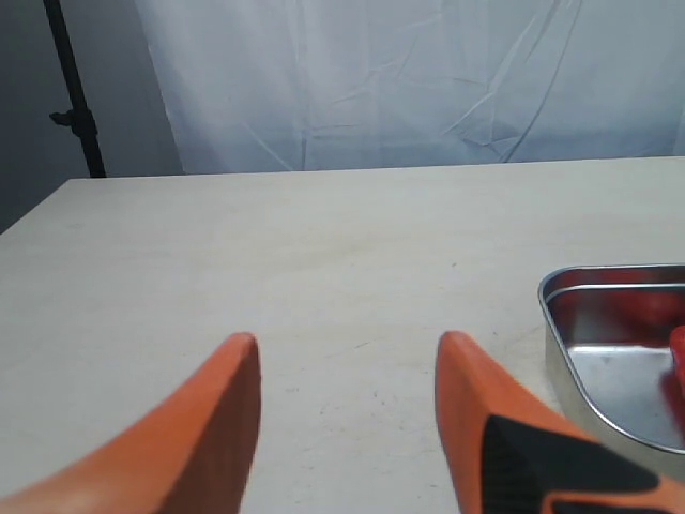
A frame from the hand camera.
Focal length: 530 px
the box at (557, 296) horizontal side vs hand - Right
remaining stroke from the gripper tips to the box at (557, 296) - 9.0 in
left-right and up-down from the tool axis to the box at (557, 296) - Right: 5.8 in and down: 3.8 in
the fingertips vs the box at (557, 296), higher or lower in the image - Lower
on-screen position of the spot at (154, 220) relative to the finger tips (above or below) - Above
